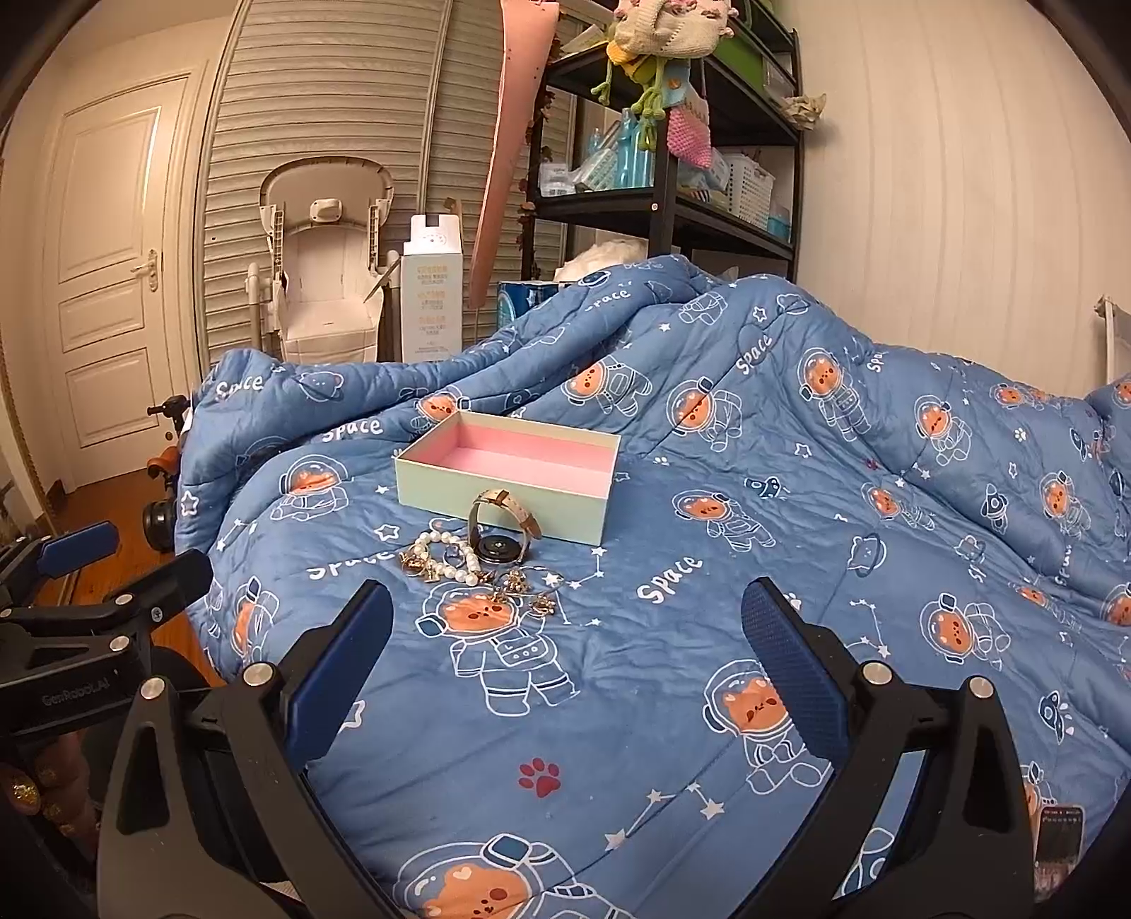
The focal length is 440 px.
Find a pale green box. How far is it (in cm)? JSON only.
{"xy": [469, 454], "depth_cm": 51.4}
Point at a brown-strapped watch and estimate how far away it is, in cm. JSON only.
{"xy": [496, 547], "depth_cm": 35.6}
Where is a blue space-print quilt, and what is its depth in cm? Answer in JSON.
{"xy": [606, 758], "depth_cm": 18.5}
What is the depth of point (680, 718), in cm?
21.3
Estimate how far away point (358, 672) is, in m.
0.082
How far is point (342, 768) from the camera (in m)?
0.159
